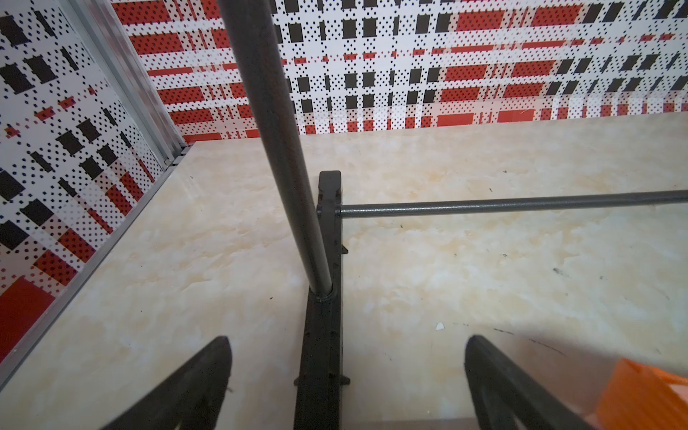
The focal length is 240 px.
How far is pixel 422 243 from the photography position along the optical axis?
0.24 meters

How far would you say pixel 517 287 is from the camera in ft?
0.69

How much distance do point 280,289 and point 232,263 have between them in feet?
0.20

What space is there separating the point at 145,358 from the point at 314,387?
0.449ft

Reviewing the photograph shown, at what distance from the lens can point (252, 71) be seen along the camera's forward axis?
0.08 meters

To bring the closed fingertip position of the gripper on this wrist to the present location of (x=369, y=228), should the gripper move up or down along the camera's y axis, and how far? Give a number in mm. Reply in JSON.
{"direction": "up", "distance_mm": 34}

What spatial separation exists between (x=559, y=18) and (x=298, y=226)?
50.2 centimetres

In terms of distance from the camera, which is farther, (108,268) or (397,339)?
(108,268)

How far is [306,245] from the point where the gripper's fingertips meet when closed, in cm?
6.1

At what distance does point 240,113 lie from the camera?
0.43 meters

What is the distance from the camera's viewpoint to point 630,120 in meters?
0.41

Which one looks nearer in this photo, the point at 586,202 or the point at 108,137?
the point at 586,202

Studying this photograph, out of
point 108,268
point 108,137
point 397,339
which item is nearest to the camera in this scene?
point 397,339

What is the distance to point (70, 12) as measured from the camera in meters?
0.29

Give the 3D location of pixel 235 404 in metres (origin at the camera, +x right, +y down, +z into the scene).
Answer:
(-0.074, 0.119, 0.160)

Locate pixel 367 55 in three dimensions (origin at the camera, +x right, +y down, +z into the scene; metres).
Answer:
(0.032, -0.234, 0.384)

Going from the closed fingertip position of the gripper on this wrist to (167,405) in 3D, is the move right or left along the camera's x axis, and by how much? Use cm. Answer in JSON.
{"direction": "left", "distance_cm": 4.9}

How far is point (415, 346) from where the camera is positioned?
180mm

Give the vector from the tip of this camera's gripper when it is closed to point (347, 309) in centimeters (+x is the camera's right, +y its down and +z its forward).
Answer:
(0.0, 2.5, 10.6)

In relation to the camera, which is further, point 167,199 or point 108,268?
point 167,199

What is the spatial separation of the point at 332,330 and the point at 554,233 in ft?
0.80

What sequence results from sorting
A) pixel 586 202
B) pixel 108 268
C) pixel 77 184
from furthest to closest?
pixel 77 184
pixel 586 202
pixel 108 268

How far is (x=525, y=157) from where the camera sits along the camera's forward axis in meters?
0.34

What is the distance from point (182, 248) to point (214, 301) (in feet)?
0.26

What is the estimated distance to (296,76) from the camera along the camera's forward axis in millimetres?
396

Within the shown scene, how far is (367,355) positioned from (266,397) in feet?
0.24

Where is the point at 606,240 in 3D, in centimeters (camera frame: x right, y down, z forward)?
(25.6, 2.6, 23.8)
